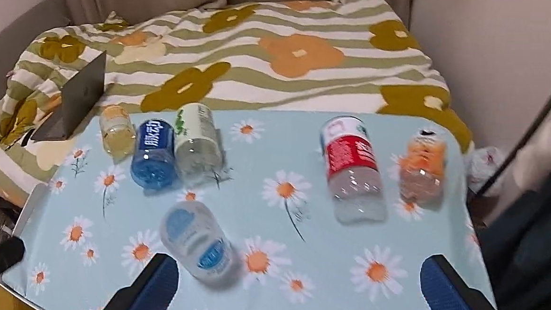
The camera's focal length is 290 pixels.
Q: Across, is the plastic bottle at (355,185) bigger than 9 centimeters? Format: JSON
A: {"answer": false}
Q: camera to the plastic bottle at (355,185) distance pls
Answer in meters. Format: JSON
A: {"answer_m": 0.329}
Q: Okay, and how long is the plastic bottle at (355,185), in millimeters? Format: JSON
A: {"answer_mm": 136}
